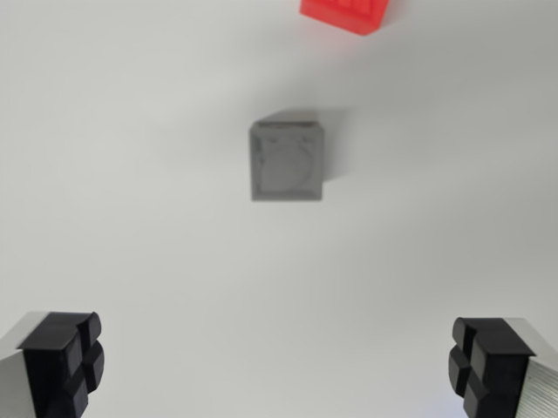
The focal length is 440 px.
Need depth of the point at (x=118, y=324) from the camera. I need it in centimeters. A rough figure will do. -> 42 centimeters
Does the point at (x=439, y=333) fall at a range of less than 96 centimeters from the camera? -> Yep
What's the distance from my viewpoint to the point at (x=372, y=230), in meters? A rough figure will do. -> 0.39 meters
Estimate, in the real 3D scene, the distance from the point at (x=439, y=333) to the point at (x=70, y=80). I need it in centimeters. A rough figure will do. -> 39 centimeters
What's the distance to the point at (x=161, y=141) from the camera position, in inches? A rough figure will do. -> 15 inches
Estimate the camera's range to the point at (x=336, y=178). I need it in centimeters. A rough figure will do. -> 38 centimeters
